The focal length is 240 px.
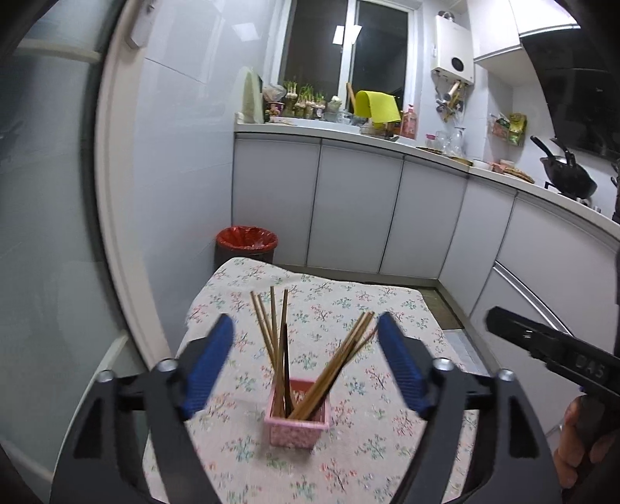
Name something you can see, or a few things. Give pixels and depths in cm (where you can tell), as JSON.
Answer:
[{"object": "pink perforated holder", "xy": [297, 423], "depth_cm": 23.1}, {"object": "floral tablecloth", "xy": [364, 310]}, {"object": "red-lined bin", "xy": [247, 242]}]

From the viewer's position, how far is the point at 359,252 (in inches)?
48.35

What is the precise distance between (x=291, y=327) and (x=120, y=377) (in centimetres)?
37.2

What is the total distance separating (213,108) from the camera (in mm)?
688

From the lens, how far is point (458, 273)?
43.15 inches

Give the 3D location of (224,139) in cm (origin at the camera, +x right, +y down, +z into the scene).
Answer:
(-33.9, -48.7, 87.3)

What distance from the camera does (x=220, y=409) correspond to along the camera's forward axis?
31.4 cm

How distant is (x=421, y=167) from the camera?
1.023 m

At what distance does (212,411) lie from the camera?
30.6 centimetres

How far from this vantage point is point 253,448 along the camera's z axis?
0.859ft

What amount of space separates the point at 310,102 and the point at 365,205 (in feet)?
2.910

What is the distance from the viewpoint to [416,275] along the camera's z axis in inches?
50.77

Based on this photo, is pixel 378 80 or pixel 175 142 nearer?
pixel 175 142

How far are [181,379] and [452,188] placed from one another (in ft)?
4.413

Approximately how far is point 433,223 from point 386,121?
2.077ft

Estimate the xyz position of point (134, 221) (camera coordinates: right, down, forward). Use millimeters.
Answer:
(-236, -47, 265)

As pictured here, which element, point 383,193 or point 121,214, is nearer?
point 121,214

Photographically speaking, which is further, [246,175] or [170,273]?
[246,175]
